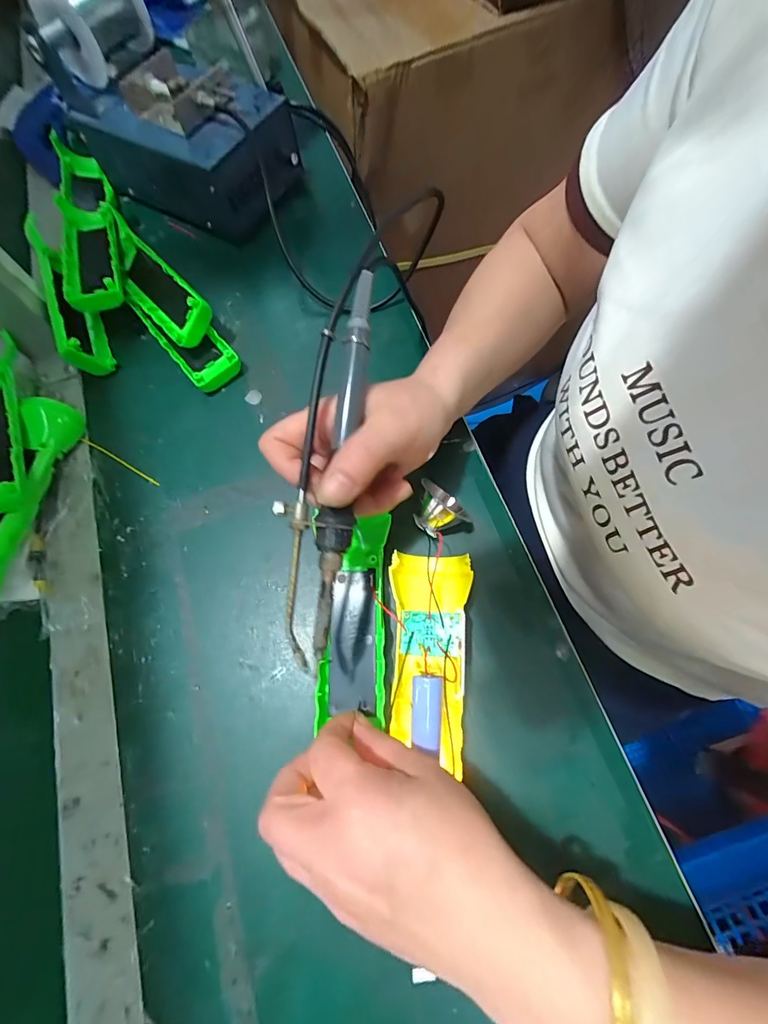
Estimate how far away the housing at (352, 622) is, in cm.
27.4
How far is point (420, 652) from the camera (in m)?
0.247
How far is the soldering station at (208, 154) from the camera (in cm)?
40.0
